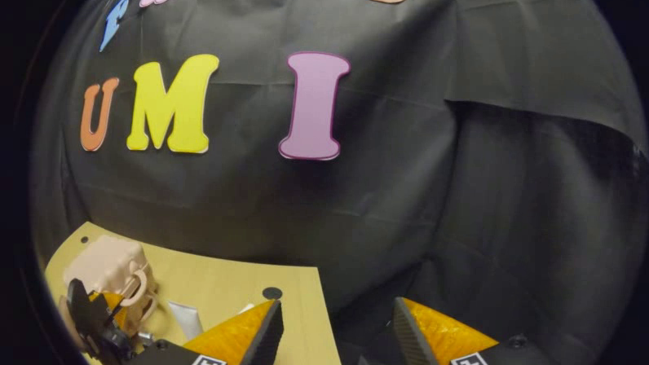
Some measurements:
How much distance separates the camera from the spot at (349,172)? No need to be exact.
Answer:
786 mm
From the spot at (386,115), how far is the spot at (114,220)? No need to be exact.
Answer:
957 mm
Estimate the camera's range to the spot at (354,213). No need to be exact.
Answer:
820 mm
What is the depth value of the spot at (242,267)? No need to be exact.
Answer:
779 mm
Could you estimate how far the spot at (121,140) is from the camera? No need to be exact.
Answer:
632 mm
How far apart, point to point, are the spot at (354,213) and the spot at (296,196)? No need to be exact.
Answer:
190 mm
